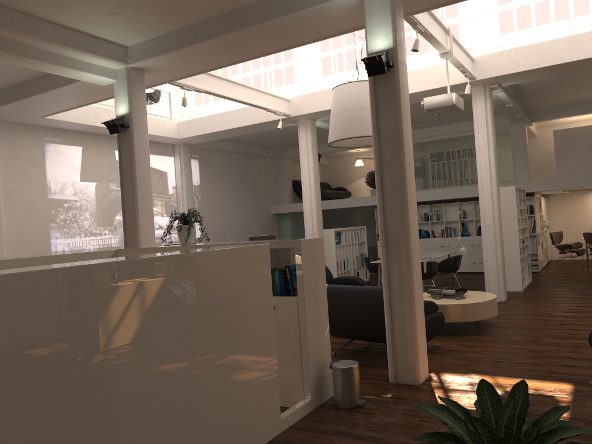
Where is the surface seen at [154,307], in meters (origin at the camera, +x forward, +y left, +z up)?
(3.84, 1.06, -0.64)

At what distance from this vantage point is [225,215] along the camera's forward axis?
1891 cm

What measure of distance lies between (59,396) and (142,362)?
662 mm

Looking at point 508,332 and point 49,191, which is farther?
point 49,191

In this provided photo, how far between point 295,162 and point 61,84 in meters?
14.5

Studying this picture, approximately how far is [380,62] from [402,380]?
3922 mm

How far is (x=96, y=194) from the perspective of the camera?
46.5 ft

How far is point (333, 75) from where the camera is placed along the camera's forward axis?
14288 millimetres

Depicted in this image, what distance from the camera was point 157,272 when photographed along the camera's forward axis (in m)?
3.89

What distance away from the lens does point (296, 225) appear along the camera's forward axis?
21.4 metres

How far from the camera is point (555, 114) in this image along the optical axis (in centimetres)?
1678

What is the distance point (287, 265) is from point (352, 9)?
365 centimetres

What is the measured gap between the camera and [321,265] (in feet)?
20.1

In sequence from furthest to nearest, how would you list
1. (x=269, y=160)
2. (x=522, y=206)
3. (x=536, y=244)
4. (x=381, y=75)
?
(x=269, y=160), (x=536, y=244), (x=522, y=206), (x=381, y=75)

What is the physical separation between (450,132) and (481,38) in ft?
21.7

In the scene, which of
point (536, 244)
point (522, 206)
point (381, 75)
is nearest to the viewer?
point (381, 75)

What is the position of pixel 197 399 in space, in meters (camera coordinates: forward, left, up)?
(4.17, 0.80, -1.45)

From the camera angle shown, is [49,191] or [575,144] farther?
[575,144]

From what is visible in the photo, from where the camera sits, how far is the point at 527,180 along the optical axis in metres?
17.3

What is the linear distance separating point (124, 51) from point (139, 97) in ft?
2.63

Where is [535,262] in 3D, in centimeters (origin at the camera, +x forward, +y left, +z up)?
(1705, -795, -134)

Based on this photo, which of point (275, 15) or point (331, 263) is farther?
point (331, 263)

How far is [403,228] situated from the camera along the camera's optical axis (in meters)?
6.35
